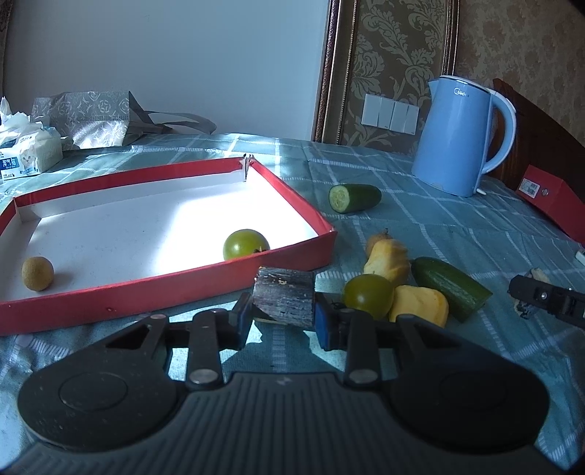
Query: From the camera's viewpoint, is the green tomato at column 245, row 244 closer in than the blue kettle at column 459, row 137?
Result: Yes.
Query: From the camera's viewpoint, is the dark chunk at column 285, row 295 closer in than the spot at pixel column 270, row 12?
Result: Yes.
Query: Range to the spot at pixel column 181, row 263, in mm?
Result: 209mm.
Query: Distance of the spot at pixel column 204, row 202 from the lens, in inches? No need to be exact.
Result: 12in.
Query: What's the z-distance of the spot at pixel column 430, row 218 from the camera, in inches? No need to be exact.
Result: 14in.
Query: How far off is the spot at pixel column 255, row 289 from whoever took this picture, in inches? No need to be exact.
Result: 6in.
